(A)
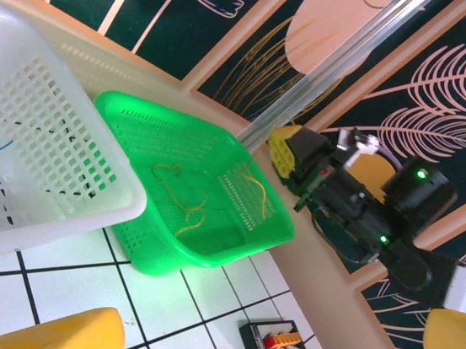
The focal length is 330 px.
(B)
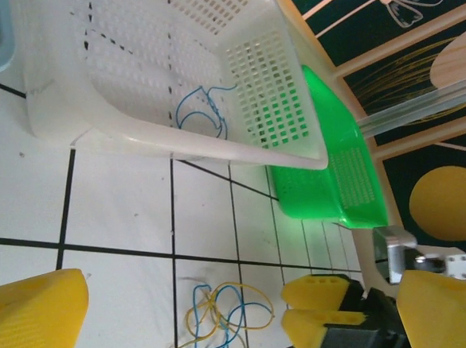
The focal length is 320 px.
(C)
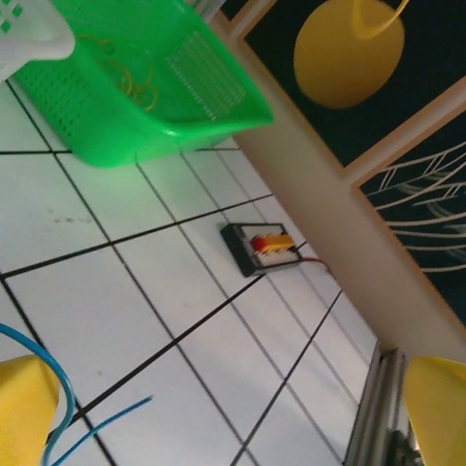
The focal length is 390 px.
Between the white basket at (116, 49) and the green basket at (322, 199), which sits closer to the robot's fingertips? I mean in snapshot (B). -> The white basket.
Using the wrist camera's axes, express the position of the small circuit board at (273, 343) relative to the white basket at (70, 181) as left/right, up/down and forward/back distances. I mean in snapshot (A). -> Right: 0.216 m, down: 0.234 m and forward: 0.156 m.
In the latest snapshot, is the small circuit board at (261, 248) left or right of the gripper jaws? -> Right.
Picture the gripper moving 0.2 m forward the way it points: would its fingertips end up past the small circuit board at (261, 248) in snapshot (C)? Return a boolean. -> False
